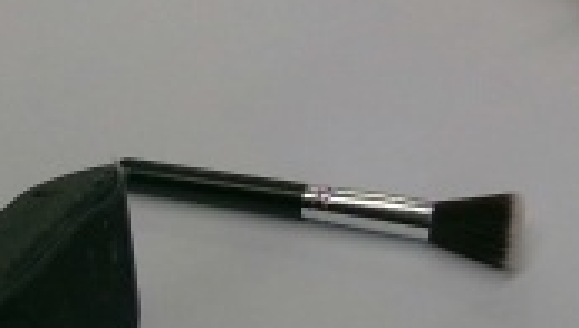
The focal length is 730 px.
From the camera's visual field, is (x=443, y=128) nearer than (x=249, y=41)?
Yes

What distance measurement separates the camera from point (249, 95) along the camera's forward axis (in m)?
0.32

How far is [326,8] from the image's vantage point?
36.0cm

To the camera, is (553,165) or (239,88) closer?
(553,165)

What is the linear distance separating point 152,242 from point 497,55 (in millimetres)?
172

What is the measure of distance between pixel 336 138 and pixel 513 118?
0.07m

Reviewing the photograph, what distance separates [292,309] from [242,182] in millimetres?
53

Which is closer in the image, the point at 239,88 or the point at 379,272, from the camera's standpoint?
the point at 379,272

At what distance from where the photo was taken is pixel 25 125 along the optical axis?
12.32 inches

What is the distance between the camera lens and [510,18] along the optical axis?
0.34 m

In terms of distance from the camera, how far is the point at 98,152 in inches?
11.70

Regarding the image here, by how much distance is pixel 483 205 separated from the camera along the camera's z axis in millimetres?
240

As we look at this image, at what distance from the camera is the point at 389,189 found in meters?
0.27

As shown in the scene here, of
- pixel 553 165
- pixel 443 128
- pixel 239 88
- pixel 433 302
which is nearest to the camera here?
pixel 433 302

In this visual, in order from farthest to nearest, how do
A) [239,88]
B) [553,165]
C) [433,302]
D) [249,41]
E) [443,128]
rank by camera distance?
1. [249,41]
2. [239,88]
3. [443,128]
4. [553,165]
5. [433,302]

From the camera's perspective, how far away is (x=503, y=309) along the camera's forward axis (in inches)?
9.02

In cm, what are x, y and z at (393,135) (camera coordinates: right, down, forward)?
(4.3, -1.2, 29.1)

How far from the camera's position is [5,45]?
1.167 feet

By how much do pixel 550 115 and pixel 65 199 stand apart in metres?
0.25

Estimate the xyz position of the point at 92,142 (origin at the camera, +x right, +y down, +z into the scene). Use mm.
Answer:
(-78, -9, 302)

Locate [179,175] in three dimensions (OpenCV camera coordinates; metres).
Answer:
(-0.039, 0.004, 0.272)
